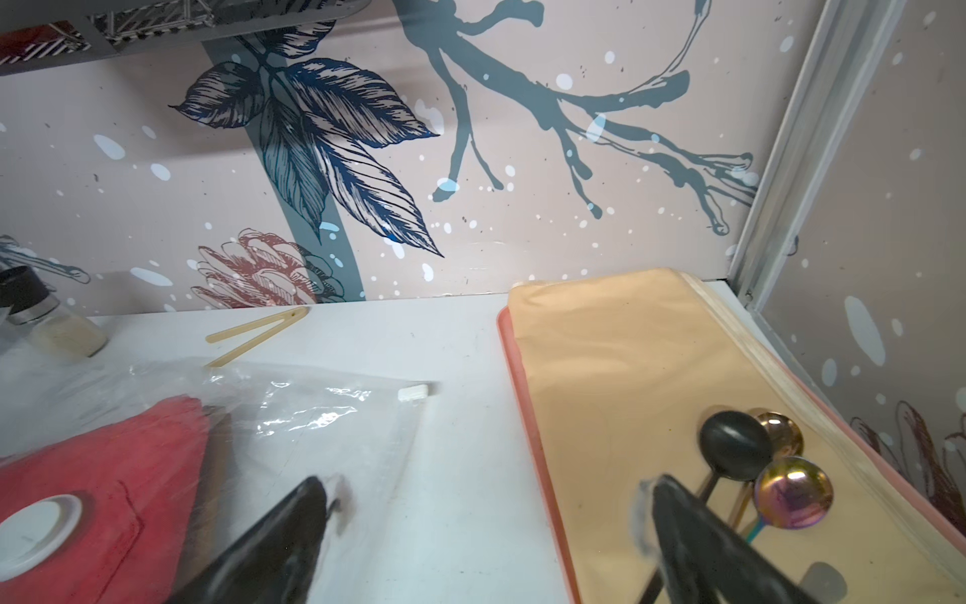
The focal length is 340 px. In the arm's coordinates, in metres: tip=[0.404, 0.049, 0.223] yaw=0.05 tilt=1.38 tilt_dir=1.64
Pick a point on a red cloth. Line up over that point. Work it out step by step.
Red cloth: pixel (129, 466)
Where the gripper would land: below the image
Offset right in the image ≈ -0.319 m
Offset up in the image ≈ 0.100 m
Image right, in the arm's axes = (cos(yaw), sin(yaw)) = (cos(0.05), sin(0.05)) = (0.999, 0.050)
Image up, in the arm's axes = (-sin(yaw), cos(yaw)) = (-0.050, 0.999)
Move = offset right × image right + offset up × image up = -0.319 × (0.999, 0.050) + 0.100 × (-0.050, 0.999) = (-0.324, 0.084) m
Target = tip + move = (0.404, 0.049) + (-0.324, 0.084) = (0.080, 0.133) m
Length of the move = √((-0.324)² + 0.084²) = 0.335 m
Lined up before the move (within 0.02 m)? 0.335 ≥ 0.02, so no
